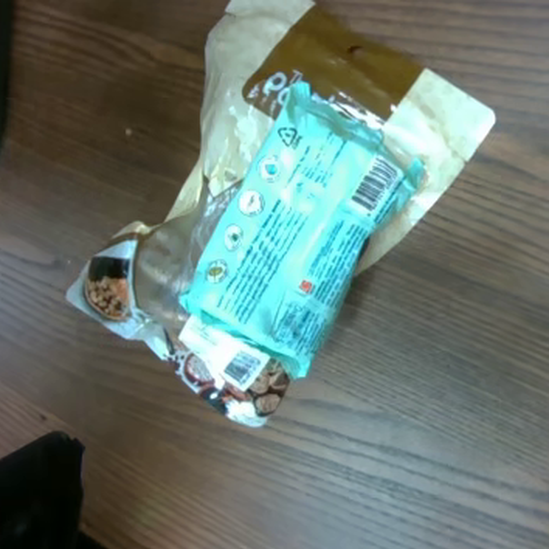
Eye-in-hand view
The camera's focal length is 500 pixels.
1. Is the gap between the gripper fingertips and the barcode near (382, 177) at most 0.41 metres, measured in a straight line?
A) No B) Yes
B
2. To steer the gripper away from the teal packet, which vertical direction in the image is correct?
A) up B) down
B
